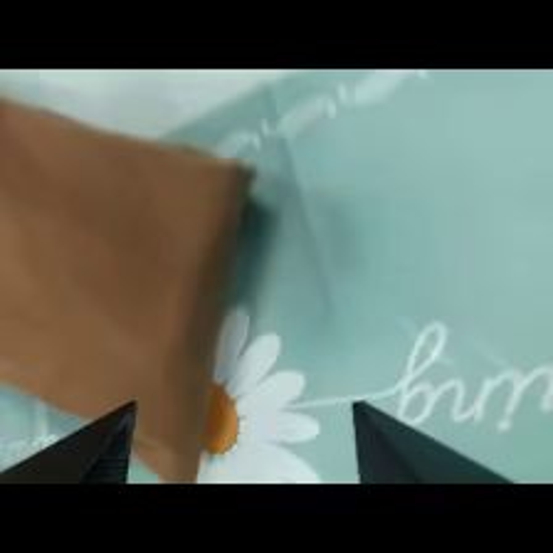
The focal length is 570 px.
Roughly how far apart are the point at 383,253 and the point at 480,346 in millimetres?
47

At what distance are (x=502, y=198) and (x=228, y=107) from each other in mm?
118

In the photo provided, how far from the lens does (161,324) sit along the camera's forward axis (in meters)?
0.268

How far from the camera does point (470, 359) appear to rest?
0.651 feet

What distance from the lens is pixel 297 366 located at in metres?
0.244

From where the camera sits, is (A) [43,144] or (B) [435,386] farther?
(A) [43,144]

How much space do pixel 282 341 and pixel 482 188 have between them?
10.2 centimetres

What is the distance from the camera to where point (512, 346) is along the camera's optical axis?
0.188 m

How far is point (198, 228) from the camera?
0.246 metres

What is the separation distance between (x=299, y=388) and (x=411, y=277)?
0.072 m

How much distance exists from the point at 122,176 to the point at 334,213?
108 millimetres

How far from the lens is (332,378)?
0.235 m

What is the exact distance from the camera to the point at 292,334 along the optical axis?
0.793 feet

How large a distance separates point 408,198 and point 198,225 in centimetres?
9.0

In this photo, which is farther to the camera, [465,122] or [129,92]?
[129,92]

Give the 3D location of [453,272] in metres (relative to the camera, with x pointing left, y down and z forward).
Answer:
(-0.073, -0.012, 0.194)

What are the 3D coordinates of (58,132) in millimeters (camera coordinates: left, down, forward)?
(92, -89, 287)

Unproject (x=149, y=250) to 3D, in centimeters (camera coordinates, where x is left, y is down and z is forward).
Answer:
(4.2, -2.7, 26.5)

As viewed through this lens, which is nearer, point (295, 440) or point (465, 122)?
point (465, 122)

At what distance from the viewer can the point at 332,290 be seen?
0.737ft

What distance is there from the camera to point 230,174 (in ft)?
0.772
